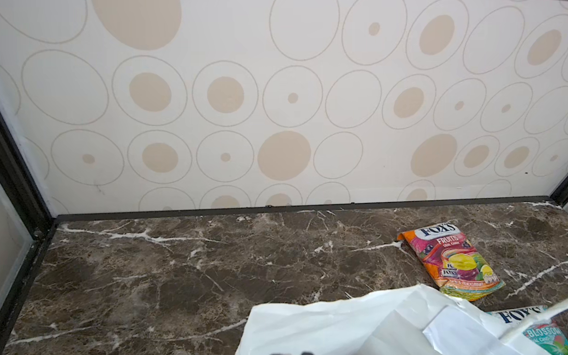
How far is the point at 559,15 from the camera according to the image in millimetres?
521

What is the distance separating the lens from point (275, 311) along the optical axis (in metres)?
0.20

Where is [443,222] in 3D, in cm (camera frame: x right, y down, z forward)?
(34.6, 9.1, 65.7)

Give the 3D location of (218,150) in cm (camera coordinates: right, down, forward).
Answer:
(-11.7, -4.4, 55.9)

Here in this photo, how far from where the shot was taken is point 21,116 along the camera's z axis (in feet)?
1.51

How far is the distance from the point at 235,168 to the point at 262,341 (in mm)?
420

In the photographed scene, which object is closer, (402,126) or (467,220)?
(402,126)

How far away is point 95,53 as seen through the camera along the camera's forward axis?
0.43 metres

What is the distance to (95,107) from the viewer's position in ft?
1.55

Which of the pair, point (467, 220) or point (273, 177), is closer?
point (273, 177)

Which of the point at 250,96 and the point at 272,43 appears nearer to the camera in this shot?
the point at 272,43

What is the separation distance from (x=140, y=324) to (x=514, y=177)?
2.838 feet

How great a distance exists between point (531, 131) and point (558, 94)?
0.08m

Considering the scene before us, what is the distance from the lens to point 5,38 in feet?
1.32

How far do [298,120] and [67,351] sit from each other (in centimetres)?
45.8

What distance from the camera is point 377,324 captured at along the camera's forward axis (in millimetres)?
253

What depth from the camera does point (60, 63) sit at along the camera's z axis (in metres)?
0.43
